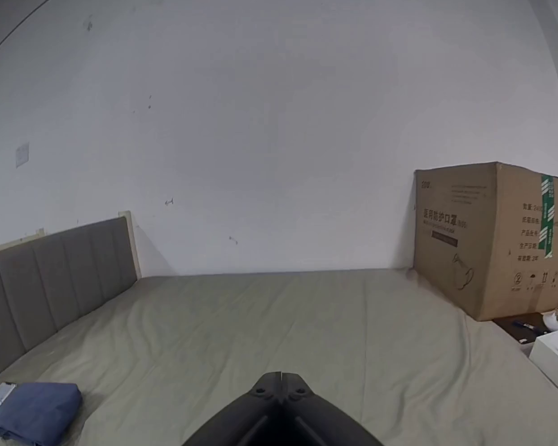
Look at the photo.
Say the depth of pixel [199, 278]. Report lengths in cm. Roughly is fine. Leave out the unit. 118
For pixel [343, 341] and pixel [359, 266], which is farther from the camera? pixel [359, 266]
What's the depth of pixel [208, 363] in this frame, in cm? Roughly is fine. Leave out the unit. 52
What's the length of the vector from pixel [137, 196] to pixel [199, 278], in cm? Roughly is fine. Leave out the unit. 58
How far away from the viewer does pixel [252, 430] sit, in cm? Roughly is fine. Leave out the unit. 6
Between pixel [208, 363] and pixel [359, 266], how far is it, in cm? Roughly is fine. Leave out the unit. 90
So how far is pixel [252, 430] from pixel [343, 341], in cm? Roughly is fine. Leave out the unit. 61
